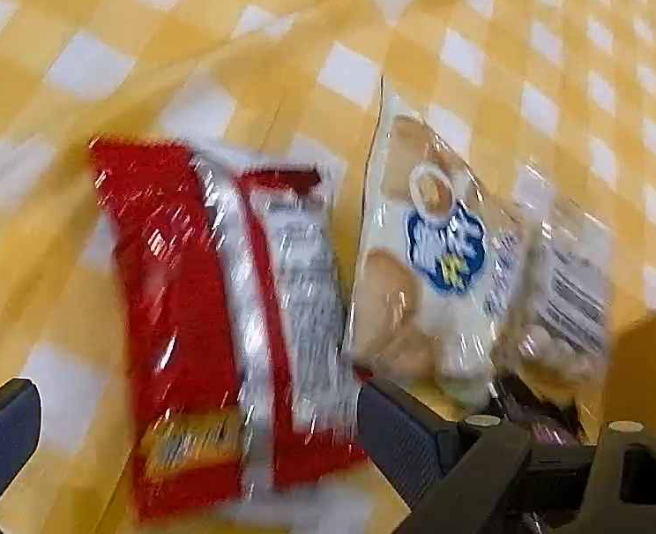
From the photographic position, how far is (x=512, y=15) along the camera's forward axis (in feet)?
1.27

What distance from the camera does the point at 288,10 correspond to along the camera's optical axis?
0.30 metres

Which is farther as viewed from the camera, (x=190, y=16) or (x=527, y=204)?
(x=527, y=204)

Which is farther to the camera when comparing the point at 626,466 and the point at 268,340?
the point at 268,340

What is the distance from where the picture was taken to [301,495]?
22.1 cm

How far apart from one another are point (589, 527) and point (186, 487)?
140 mm

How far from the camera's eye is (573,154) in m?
0.37

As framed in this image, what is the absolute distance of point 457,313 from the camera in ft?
0.78

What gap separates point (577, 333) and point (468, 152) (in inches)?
4.04

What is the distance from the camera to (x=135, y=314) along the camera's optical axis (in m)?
0.19

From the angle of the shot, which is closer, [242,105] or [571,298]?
[242,105]

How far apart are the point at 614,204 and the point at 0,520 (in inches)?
13.94

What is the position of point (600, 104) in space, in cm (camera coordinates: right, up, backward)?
(18.5, 10.3, -40.3)

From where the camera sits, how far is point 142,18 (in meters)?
0.26

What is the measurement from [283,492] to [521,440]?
0.13 metres

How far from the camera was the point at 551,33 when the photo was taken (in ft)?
1.33

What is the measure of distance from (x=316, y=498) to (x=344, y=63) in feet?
0.64

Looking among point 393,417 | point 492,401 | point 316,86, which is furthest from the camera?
point 316,86

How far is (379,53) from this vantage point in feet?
1.04

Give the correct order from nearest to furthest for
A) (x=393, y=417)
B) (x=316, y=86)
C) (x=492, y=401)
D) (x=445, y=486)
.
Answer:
(x=445, y=486), (x=393, y=417), (x=492, y=401), (x=316, y=86)

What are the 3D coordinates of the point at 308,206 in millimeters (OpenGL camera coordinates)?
(-7, 20, -224)

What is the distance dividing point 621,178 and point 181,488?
32.6 centimetres

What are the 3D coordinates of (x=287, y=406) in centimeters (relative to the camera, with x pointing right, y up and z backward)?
(-1.2, -4.3, -20.0)
